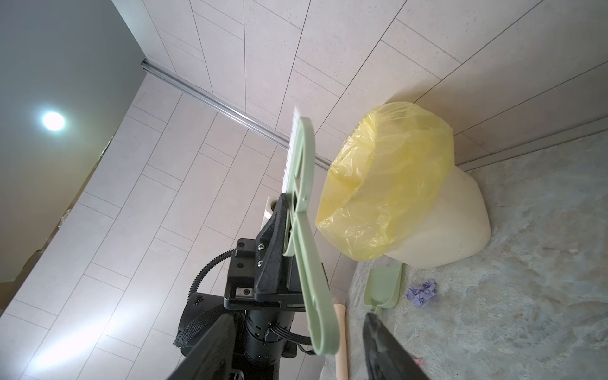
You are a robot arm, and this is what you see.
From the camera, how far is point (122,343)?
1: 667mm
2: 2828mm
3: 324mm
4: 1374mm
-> 1
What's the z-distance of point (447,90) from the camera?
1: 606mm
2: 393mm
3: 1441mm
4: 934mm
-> 2
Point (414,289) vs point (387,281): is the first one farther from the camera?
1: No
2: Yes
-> 1
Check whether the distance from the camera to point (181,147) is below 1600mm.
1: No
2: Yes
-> 2
